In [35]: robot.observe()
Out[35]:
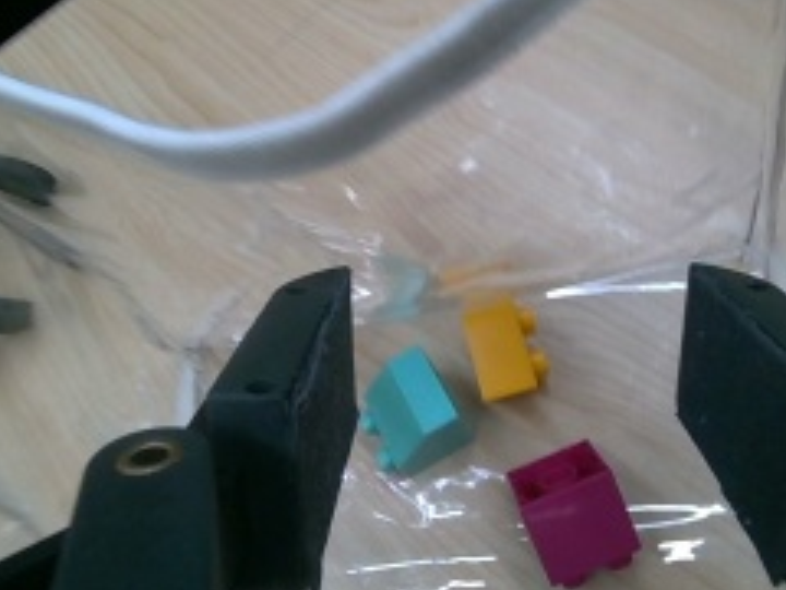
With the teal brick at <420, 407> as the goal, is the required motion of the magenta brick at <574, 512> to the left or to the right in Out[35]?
left

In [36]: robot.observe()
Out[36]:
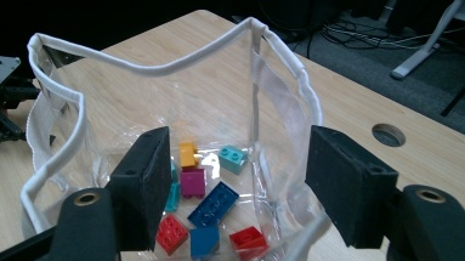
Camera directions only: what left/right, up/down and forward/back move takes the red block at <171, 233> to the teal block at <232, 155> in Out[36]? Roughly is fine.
right by 7 centimetres, up by 8 centimetres, forward by 5 centimetres

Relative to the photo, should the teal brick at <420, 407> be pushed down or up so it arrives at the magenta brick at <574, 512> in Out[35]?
down

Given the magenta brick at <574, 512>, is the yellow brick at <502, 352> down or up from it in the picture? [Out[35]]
up

